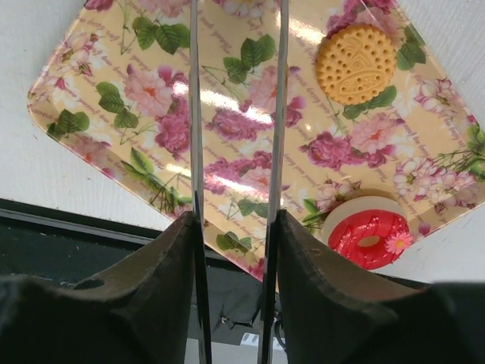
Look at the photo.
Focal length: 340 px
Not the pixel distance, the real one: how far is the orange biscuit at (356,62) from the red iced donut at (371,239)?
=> 13 cm
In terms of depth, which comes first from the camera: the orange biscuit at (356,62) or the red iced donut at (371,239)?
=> The orange biscuit
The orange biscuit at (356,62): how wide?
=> 5 cm
